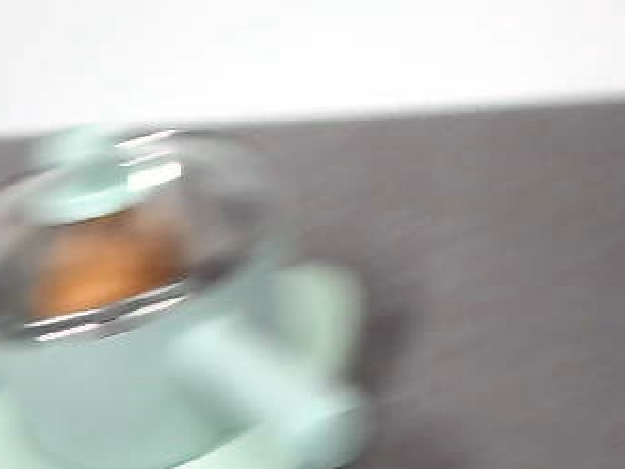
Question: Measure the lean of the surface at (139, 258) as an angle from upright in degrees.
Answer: 28°.

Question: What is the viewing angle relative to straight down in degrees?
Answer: 59°.

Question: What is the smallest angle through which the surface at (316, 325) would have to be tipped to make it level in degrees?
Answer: 10°.

